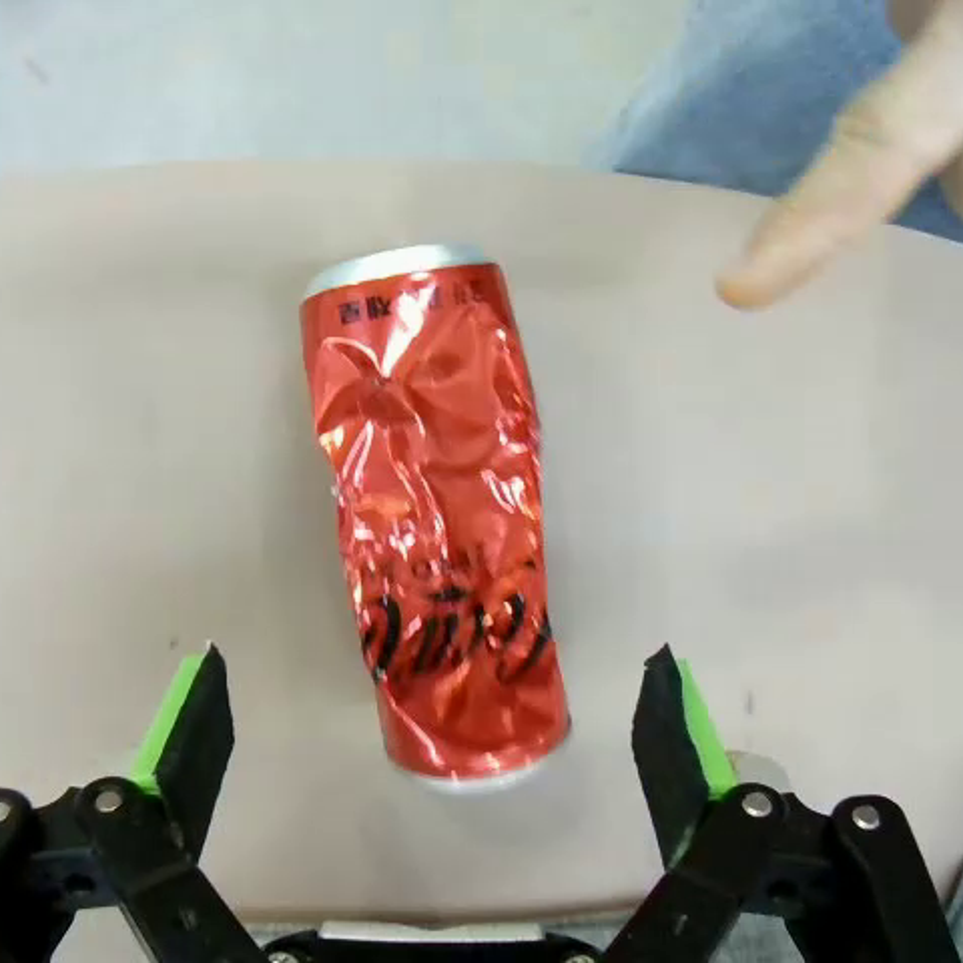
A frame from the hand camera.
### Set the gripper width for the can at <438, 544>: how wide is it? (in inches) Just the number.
2.0

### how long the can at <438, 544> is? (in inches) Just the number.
5.0

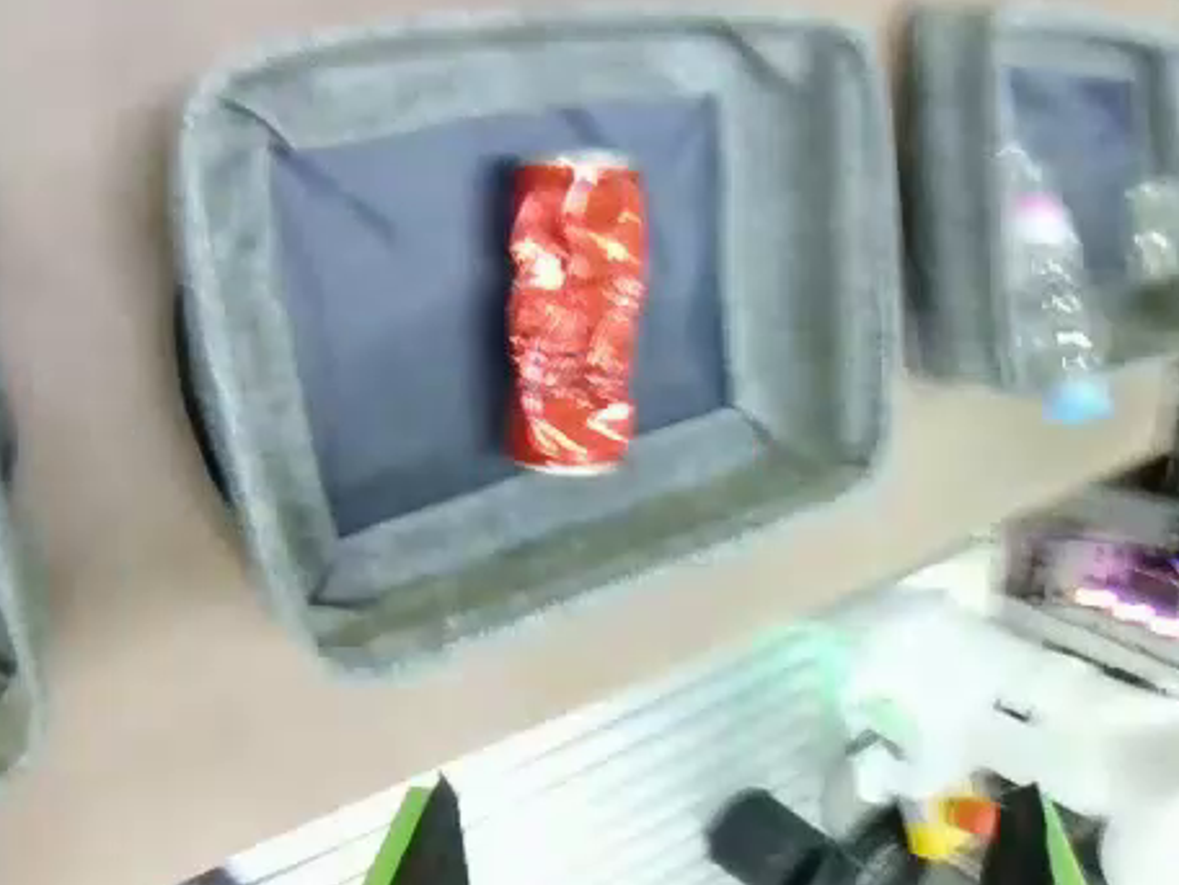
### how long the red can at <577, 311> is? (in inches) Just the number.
5.0

